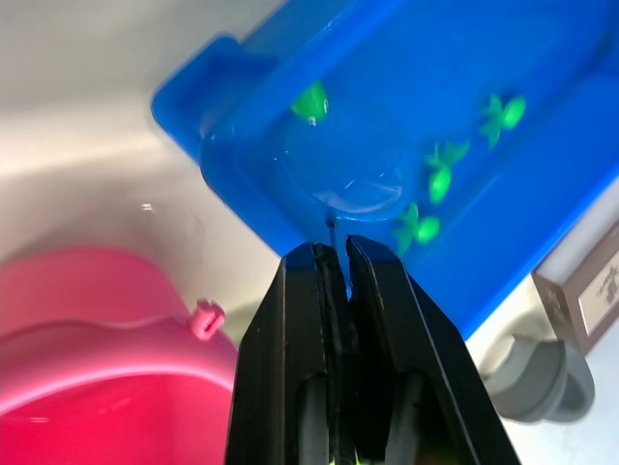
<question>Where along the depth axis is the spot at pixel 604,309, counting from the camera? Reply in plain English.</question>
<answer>Roughly 0.474 metres from the viewpoint.</answer>
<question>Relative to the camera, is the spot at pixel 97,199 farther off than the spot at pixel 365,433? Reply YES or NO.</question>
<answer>YES</answer>
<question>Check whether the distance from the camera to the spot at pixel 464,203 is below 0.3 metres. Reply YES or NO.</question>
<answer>YES</answer>
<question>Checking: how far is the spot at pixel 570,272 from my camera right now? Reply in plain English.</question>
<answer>Depth: 0.400 metres.</answer>
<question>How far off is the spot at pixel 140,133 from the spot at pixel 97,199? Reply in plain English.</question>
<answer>Somewhere around 0.034 metres.</answer>
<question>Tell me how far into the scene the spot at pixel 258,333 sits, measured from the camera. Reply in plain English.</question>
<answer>The camera is 0.064 metres from the spot at pixel 258,333.</answer>
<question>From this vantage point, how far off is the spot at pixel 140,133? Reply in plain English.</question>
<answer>It's about 0.156 metres away.</answer>
